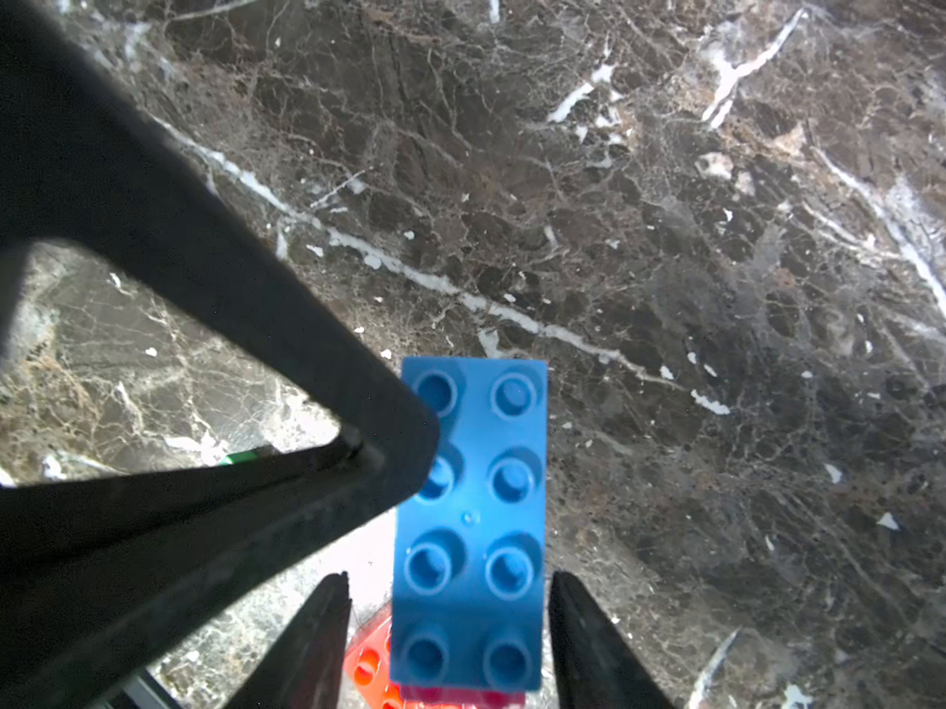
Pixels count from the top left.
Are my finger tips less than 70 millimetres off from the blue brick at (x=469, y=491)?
Yes

